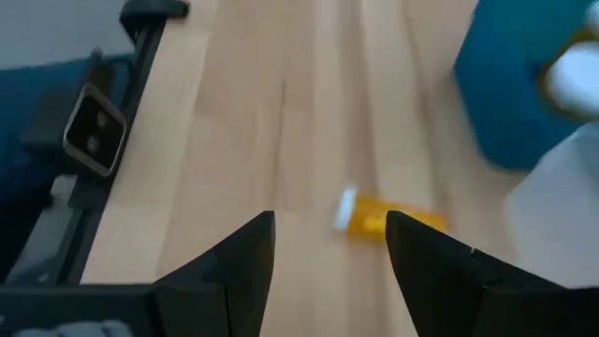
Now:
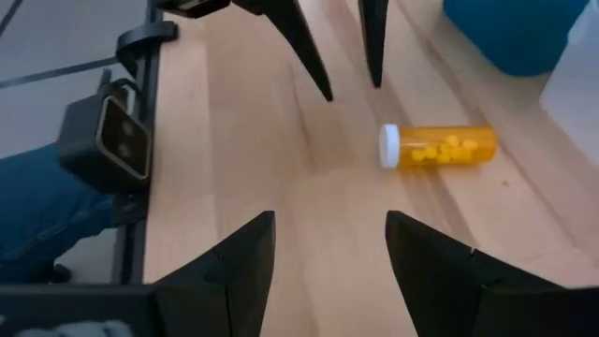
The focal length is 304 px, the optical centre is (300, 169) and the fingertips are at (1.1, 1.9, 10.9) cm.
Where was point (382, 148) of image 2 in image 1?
[338, 208]
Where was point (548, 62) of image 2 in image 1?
[530, 160]
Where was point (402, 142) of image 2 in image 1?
[357, 208]
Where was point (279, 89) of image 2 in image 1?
[266, 110]
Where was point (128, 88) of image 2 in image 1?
[119, 66]
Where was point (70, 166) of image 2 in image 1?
[30, 149]
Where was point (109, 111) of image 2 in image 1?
[85, 105]
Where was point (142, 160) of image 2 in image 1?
[111, 152]
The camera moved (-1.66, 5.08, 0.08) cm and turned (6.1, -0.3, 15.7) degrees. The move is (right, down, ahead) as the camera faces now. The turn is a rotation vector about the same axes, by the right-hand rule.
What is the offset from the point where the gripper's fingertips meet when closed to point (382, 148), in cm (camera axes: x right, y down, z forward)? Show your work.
In image 1: (338, 208)
Lens distortion: small
Without the rotation = (338, 208) rotated by (-6.1, 0.3, -15.7) degrees = (354, 229)
Parallax in y = 229 - 148 = 81 px
Pixels from centre = 229 - 169 = 60 px
Depth = (focal length × move down - pixels from centre × move ahead) / parallax = (304 × 5.08 - 60 × 0.08) / 81 = (1544.32 - 4.8) / 81 = 1539.52 / 81 = 19.0 cm
Right of the camera = (x - centre x) × depth / focal length = (382 - 300) × 19.0 / 304 = 5.1 cm
Down from the camera = (y - centre y) × depth / focal length = (148 - 169) × 19.0 / 304 = -1.3 cm
From the fingertips = (right, down, depth) - fingertips = (5.1, -1.3, 19.0) - (1.1, 1.9, 10.9) = (4.0, -3.2, 8.1) cm
Between the fingers? no
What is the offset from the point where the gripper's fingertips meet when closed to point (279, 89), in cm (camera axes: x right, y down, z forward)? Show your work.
In image 1: (266, 110)
Lens distortion: small
Without the rotation = (266, 110) rotated by (-6.1, 0.3, -15.7) degrees = (258, 154)
Parallax in y = 154 - 89 = 65 px
Pixels from centre = 154 - 169 = -15 px
Depth = (focal length × move down - pixels from centre × move ahead) / parallax = (304 × 5.08 - (-15) × 0.08) / 65 = (1544.32 - (-1.2)) / 65 = 1545.52 / 65 = 23.8 cm
Right of the camera = (x - centre x) × depth / focal length = (279 - 300) × 23.8 / 304 = -1.6 cm
Down from the camera = (y - centre y) × depth / focal length = (89 - 169) × 23.8 / 304 = -6.3 cm
From the fingertips = (right, down, depth) - fingertips = (-1.6, -6.3, 23.8) - (1.1, 1.9, 10.9) = (-2.7, -8.2, 12.9) cm
Between the fingers? no
